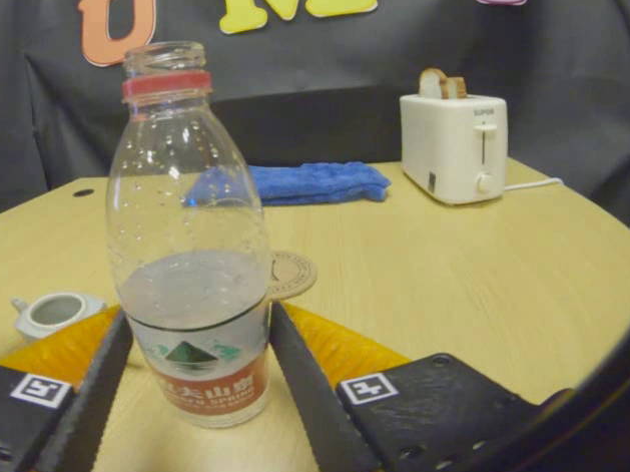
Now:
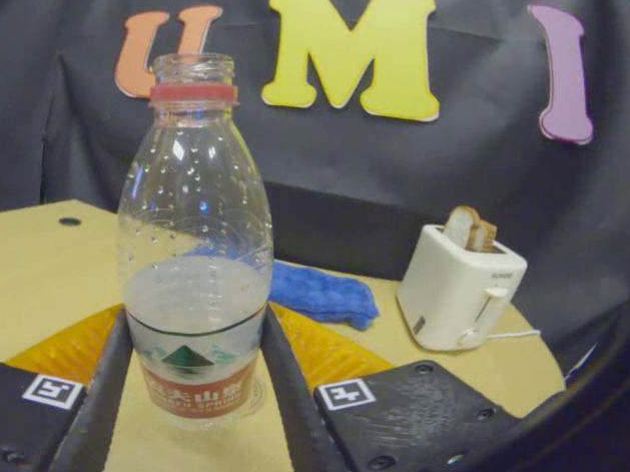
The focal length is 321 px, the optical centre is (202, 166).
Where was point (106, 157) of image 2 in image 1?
[98, 129]
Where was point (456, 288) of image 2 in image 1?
[448, 134]
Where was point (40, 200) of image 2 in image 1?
[49, 188]
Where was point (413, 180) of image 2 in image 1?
[376, 64]
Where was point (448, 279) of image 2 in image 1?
[437, 129]
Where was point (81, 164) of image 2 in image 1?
[76, 143]
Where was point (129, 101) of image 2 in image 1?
[103, 70]
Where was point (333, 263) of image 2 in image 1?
[332, 154]
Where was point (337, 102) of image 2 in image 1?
[286, 15]
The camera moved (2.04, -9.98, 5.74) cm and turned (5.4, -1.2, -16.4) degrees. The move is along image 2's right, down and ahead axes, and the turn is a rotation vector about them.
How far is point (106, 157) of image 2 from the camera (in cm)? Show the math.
In image 1: (98, 129)
Lens distortion: too large to triangulate
Depth: about 93.9 cm
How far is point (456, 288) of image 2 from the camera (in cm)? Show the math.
In image 1: (448, 134)
Lens distortion: too large to triangulate
Depth: about 27.8 cm
